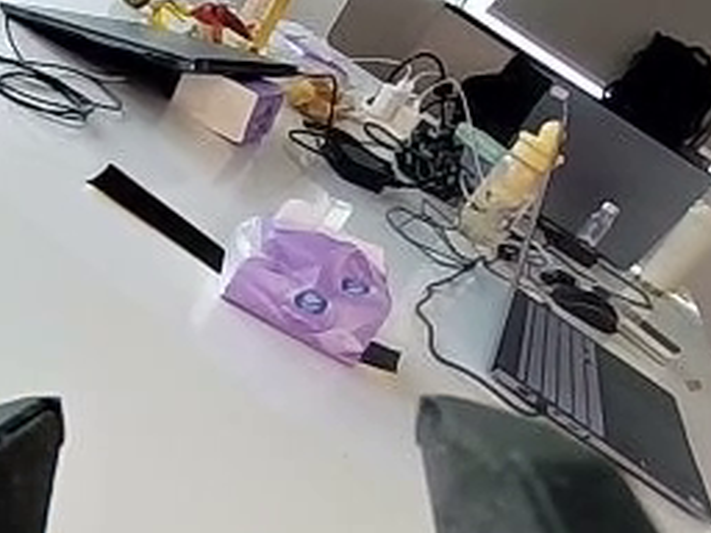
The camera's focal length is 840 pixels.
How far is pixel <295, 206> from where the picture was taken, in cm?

62.3 centimetres

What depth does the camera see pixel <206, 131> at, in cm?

94.3 centimetres

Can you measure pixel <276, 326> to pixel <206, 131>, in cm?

39.1 centimetres

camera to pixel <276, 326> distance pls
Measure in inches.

24.4 inches

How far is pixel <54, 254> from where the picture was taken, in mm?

526 millimetres

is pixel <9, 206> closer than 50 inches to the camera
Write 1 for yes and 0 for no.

1

